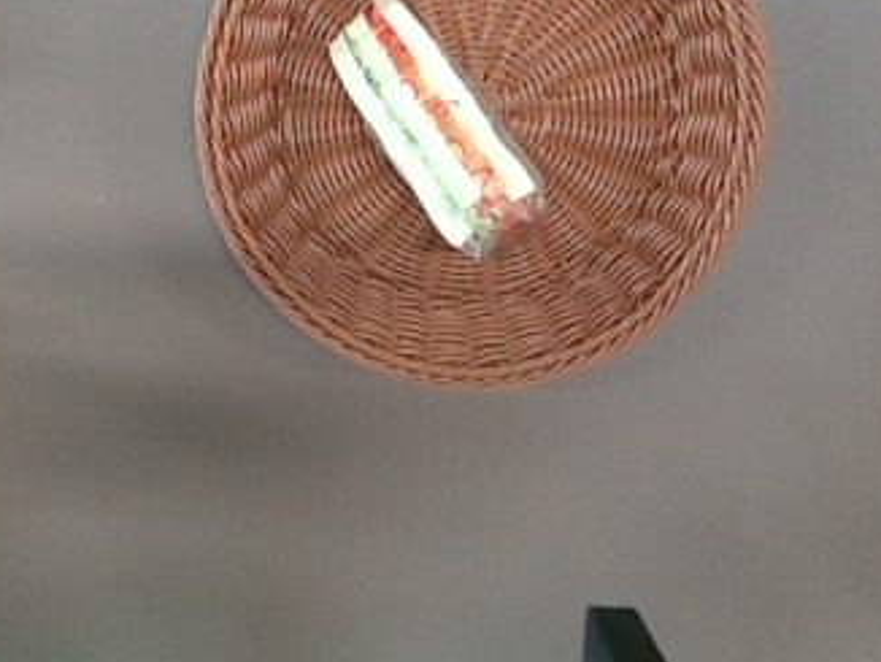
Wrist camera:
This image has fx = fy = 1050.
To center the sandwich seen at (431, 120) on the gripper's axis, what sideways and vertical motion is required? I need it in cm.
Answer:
right 4.7 centimeters, then up 7.4 centimeters
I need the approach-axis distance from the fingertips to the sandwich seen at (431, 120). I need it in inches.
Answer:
14.0 inches
